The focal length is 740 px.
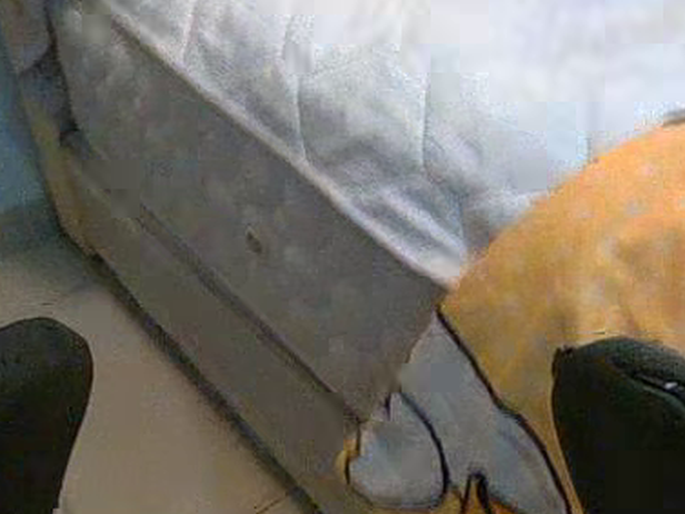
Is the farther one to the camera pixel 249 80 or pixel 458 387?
pixel 249 80

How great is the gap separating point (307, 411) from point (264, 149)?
11.84 inches

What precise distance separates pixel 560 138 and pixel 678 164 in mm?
77

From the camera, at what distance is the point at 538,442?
1.503 ft

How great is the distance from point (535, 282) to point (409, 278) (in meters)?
0.114

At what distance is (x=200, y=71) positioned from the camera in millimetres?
675

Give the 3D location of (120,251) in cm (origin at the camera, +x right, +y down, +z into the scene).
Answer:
(-33.7, -0.7, 109.5)

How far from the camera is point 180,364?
108.6 centimetres

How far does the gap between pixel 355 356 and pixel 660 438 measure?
1.852 ft

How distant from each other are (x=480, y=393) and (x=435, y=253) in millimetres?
99

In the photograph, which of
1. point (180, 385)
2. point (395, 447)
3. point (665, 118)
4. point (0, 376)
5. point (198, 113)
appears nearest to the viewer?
point (0, 376)

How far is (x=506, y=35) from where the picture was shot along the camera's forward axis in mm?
575

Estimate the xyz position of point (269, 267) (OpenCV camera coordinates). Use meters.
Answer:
(-0.071, 0.012, 0.706)

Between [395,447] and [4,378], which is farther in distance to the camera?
[395,447]

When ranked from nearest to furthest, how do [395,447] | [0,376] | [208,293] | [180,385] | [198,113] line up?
[0,376]
[395,447]
[198,113]
[208,293]
[180,385]

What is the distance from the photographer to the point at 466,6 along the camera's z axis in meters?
0.618

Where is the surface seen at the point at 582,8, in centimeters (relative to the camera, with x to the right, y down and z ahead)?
(18.3, -19.0, 60.1)

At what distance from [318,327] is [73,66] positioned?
1.705 ft

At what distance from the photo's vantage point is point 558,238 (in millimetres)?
441

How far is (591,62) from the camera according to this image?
534mm

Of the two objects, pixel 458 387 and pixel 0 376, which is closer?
pixel 0 376

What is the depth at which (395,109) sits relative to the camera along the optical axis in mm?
550

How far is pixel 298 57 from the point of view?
61.9cm
